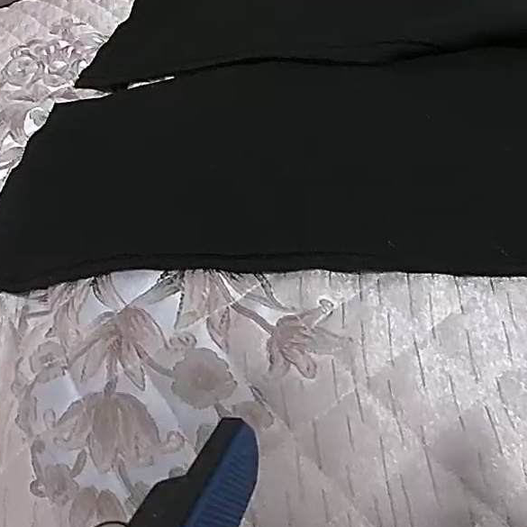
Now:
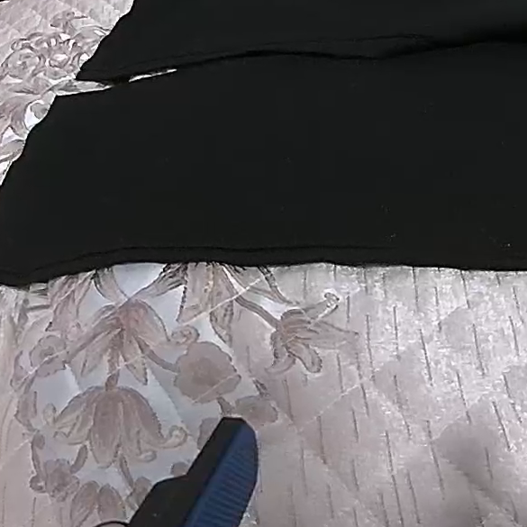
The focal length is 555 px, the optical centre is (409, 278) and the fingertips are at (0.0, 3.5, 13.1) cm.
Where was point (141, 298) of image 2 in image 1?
[139, 305]
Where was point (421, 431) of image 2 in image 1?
[415, 437]
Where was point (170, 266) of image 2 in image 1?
[168, 273]
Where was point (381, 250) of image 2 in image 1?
[376, 257]
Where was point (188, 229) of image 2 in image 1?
[186, 236]
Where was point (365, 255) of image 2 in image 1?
[360, 261]
